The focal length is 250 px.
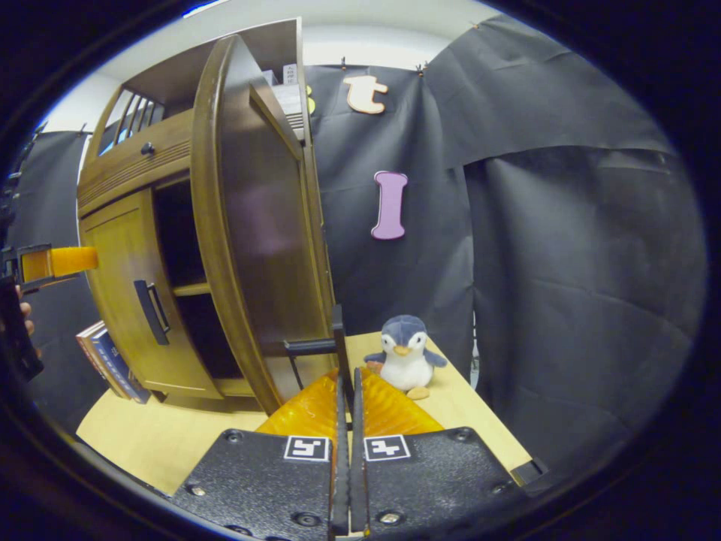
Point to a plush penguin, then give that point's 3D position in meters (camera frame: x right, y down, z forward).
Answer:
(404, 355), at (0.095, 0.201, 0.476)

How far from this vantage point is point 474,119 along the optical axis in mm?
622

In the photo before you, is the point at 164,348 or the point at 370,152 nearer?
the point at 164,348

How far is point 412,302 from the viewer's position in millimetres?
1088

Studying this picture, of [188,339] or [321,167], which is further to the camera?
[321,167]

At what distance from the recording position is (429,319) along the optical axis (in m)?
1.120

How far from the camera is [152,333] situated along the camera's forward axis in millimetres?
322

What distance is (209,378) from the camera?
40.3cm

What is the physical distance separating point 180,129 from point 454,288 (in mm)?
1131

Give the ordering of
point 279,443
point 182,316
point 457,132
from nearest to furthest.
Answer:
point 279,443
point 182,316
point 457,132

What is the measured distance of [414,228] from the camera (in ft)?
3.272

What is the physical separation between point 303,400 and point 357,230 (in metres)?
0.901

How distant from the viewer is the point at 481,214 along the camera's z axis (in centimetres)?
79.6

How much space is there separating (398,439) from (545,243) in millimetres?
645

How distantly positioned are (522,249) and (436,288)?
538 mm

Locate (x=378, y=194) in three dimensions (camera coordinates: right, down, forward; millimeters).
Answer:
(74, -351, 936)

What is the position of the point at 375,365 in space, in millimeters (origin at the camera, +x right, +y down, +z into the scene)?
(41, 271, 565)

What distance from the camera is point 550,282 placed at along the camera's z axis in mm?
477
